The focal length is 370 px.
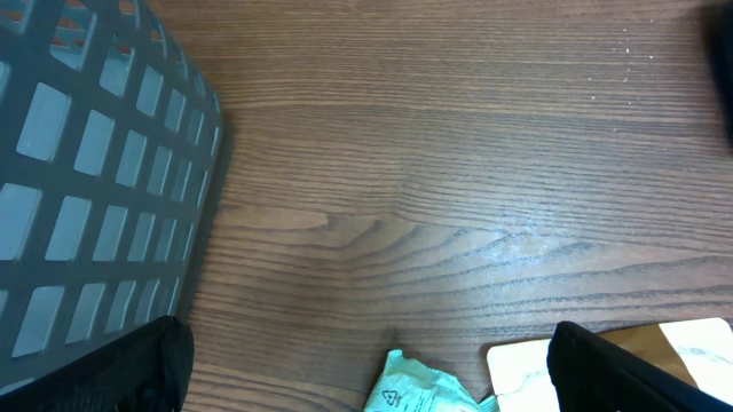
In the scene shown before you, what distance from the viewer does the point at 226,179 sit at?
11.77 inches

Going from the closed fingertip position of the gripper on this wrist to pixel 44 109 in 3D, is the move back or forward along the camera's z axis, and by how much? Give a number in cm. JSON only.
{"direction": "forward", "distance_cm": 3.5}

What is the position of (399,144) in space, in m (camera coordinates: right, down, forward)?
(0.024, -0.048, 0.286)

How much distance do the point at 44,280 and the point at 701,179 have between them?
37.5cm

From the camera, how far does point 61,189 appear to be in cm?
14.2

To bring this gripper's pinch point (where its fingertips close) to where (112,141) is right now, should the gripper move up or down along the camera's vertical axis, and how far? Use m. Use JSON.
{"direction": "up", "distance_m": 0.063}

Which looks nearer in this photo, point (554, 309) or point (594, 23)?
point (554, 309)

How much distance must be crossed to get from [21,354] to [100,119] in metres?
0.095

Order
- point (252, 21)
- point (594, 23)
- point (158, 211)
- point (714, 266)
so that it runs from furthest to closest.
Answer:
point (252, 21) → point (594, 23) → point (714, 266) → point (158, 211)

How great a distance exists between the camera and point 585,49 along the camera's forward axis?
280 mm

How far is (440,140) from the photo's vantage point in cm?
28.2

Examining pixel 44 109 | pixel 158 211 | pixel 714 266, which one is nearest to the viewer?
pixel 44 109

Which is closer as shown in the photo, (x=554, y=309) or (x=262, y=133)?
(x=554, y=309)

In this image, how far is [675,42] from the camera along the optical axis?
0.272m

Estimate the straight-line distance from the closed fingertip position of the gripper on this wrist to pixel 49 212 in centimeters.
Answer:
13.1

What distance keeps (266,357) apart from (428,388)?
0.118m

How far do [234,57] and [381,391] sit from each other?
0.941 feet

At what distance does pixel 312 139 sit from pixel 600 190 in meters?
0.216

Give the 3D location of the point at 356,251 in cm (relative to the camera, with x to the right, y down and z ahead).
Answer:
(-0.8, 3.3, 27.6)

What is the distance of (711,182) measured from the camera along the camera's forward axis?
0.828ft

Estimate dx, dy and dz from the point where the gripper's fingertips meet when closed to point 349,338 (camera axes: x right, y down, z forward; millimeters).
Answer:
(-11, 60, 170)

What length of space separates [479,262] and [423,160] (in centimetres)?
8.5

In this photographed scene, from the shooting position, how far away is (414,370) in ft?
0.795

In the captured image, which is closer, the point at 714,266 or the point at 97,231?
the point at 97,231

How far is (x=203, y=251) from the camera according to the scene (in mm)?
289

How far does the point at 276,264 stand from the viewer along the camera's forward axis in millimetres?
282

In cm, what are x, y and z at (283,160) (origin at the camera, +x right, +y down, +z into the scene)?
(-6.7, -3.7, 29.6)
